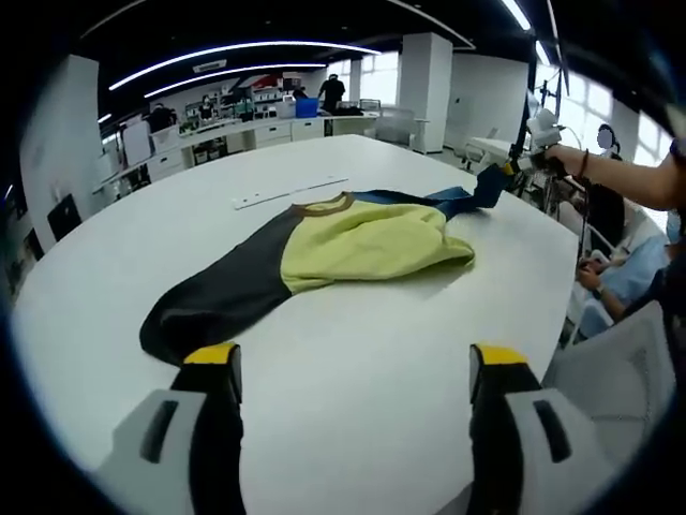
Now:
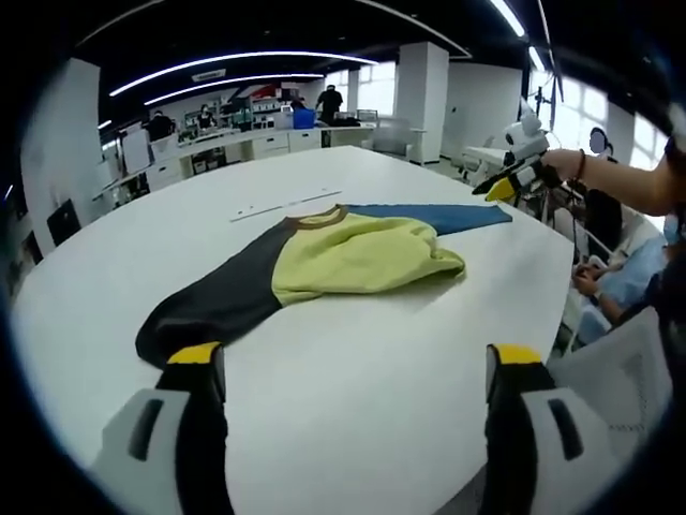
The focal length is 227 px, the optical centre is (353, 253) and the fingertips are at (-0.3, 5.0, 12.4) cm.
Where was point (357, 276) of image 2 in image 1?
[368, 262]
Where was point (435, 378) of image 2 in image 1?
[447, 367]
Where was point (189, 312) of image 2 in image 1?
[195, 303]
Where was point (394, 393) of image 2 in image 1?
[407, 382]
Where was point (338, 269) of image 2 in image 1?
[349, 256]
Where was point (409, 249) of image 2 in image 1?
[421, 235]
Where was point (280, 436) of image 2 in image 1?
[290, 428]
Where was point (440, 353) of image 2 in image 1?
[451, 341]
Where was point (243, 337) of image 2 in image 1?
[252, 327]
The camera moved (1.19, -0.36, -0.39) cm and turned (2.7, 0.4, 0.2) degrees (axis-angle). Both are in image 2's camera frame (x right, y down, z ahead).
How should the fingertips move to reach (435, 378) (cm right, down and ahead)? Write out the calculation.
In image 1: (447, 367)
Lens distortion: too large to triangulate
Depth by eye ~ 19.5 cm
Right of the camera ~ 8.4 cm
Down from the camera ~ 12.7 cm
From the fingertips = (right, down, depth) - fingertips = (8.4, 12.7, 19.5) - (-0.3, 5.0, 12.4) = (8.7, 7.7, 7.1) cm
Would closing now pinch that exact spot? no
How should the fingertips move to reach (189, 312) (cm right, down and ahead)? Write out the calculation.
In image 1: (195, 303)
Lens distortion: too large to triangulate
Depth by eye ~ 23.7 cm
Right of the camera ~ -22.0 cm
Down from the camera ~ 7.9 cm
From the fingertips = (right, down, depth) - fingertips = (-22.0, 7.9, 23.7) - (-0.3, 5.0, 12.4) = (-21.7, 2.9, 11.3) cm
Would closing now pinch that exact spot? no
